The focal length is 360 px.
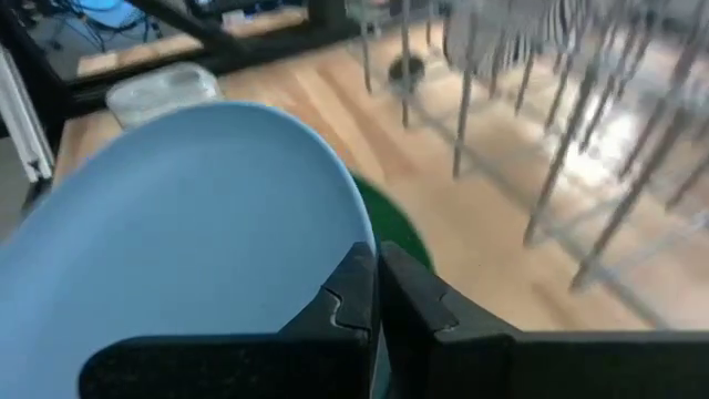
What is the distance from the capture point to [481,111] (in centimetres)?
37.3

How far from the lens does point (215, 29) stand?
447 millimetres

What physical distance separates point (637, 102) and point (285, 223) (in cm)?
39.0

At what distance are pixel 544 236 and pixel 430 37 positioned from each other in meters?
0.355

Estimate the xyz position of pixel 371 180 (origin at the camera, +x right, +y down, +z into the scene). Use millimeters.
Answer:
(16, -14, 316)

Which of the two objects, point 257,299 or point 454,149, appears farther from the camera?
point 454,149

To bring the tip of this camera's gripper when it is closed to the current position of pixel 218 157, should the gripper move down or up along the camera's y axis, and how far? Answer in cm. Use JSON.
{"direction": "up", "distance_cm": 3.6}

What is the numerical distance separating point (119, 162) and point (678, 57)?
53.3 centimetres

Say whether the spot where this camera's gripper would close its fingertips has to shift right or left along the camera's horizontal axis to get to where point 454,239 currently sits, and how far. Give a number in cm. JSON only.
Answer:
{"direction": "right", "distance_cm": 6.4}

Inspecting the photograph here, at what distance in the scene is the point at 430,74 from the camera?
0.433 meters

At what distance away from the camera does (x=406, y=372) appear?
7.5 cm

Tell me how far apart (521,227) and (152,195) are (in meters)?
0.242

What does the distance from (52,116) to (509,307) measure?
52.4cm

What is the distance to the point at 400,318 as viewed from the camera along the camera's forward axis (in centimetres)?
7.6

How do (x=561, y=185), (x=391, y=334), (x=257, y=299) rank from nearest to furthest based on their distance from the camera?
(x=391, y=334), (x=257, y=299), (x=561, y=185)

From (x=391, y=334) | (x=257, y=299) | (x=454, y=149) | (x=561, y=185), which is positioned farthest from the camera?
(x=454, y=149)

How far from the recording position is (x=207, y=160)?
0.559 ft

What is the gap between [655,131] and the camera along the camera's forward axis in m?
0.326

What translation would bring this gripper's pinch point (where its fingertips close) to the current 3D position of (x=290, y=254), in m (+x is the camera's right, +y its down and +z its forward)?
(-0.035, 0.005, 0.035)

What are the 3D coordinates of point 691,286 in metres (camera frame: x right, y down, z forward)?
(0.211, 0.056, 0.222)

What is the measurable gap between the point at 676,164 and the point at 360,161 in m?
0.263

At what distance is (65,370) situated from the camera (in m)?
0.144

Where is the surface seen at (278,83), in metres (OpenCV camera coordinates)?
(-0.094, -0.141, 0.453)

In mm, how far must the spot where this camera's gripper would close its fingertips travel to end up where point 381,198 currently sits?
135

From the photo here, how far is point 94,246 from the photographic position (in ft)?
0.541

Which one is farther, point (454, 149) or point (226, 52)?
point (226, 52)

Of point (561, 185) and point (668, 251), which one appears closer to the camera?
point (668, 251)
